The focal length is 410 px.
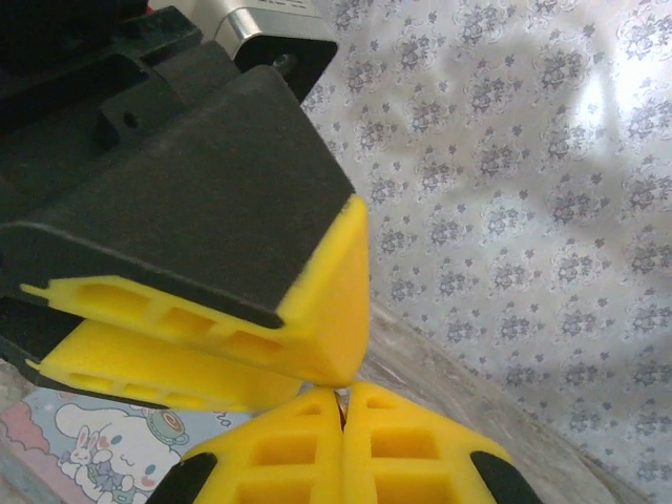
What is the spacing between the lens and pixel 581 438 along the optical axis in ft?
2.130

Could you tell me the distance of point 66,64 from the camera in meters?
0.069

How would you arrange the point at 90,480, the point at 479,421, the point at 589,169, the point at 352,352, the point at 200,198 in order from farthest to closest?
the point at 479,421
the point at 589,169
the point at 90,480
the point at 352,352
the point at 200,198

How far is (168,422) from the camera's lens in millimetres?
333

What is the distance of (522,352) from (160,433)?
1.770 ft

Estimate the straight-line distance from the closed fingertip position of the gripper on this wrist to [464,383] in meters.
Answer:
0.604

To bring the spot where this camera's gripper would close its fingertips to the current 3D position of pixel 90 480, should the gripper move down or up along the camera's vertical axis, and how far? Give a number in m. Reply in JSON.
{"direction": "down", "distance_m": 0.123}

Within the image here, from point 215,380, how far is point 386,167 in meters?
0.570

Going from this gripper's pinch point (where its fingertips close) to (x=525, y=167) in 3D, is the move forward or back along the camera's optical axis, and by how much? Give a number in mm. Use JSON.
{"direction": "forward", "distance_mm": 463}

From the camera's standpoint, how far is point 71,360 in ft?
0.303

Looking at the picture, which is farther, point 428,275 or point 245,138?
point 428,275

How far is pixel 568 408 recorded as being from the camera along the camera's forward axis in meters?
0.642

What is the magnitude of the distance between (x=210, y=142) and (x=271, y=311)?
0.098ft

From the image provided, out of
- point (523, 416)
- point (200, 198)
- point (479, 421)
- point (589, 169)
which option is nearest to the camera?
point (200, 198)

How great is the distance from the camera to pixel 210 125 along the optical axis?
69 millimetres

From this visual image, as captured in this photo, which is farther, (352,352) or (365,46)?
(365,46)

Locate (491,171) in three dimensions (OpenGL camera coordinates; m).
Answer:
(0.218, 0.114, -0.577)

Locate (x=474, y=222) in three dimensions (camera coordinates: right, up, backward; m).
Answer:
(0.204, 0.045, -0.611)

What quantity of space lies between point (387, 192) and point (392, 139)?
8.3 cm

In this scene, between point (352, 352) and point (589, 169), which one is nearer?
point (352, 352)

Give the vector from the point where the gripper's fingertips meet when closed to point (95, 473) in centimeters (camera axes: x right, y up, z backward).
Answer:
(-17.2, -12.0, -19.2)

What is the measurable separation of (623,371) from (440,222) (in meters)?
0.339

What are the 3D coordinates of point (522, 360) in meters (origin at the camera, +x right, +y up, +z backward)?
(0.294, -0.172, -0.649)

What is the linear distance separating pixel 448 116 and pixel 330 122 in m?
0.187

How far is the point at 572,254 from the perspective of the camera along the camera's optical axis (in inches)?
22.32

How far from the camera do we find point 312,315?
2.67 inches

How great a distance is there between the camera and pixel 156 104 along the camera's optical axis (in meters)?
0.072
